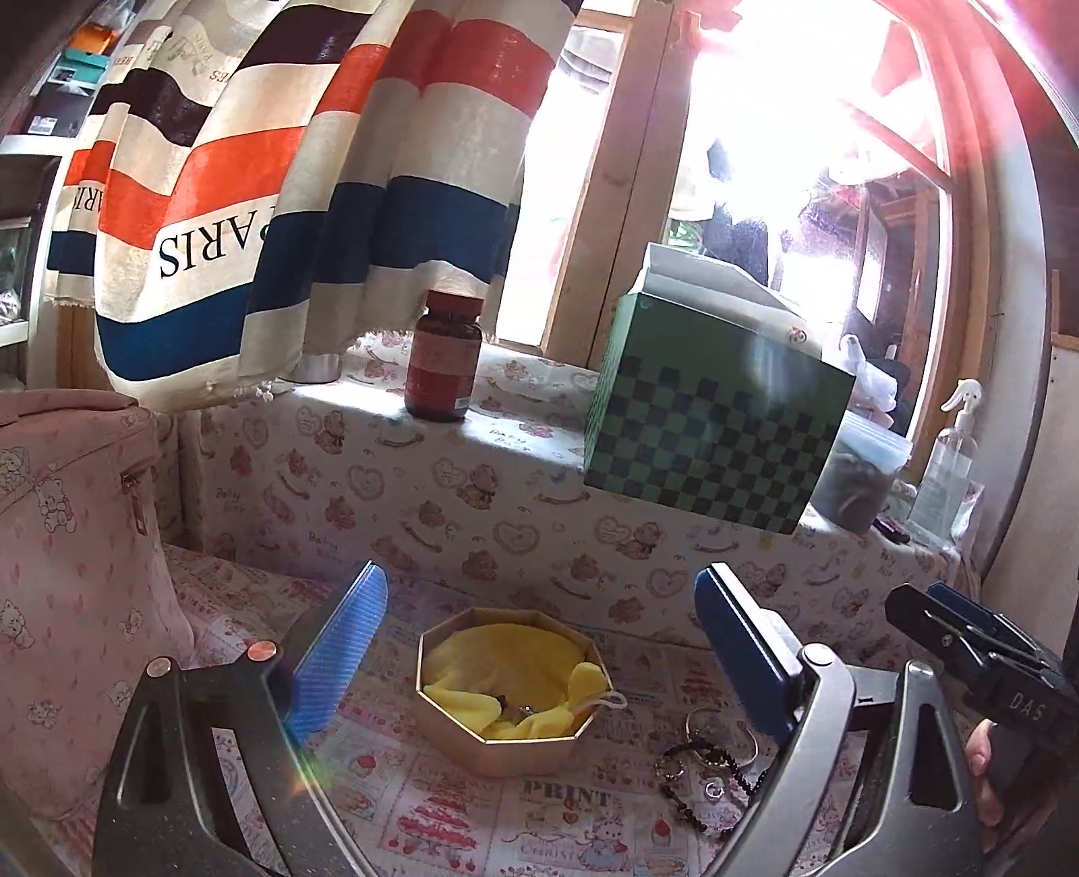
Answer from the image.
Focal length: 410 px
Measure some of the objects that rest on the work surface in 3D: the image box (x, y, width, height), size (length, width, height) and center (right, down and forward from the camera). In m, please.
- octagonal box: [413, 609, 201, 168], [0.098, 0.040, 0.034], [-0.030, 0.172, 0.190] m

